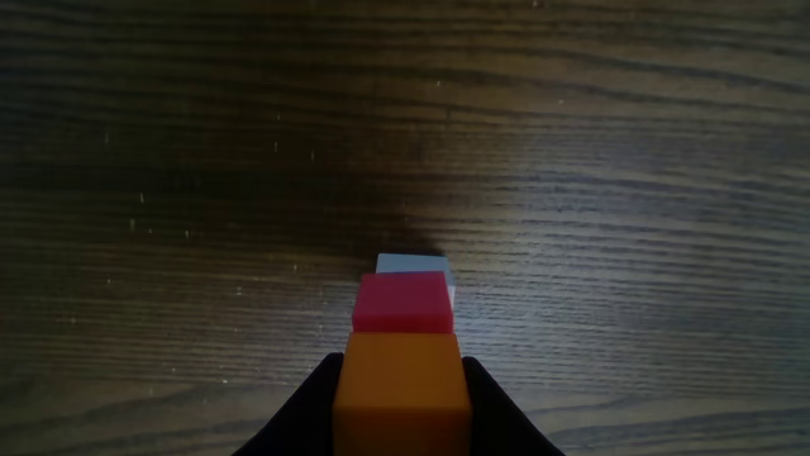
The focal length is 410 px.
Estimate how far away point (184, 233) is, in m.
0.15
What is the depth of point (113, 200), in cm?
14.9
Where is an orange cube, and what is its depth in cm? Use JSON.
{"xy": [403, 379], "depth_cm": 7.9}
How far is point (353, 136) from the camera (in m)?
0.14
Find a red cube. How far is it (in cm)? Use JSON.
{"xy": [406, 304], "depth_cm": 10.5}
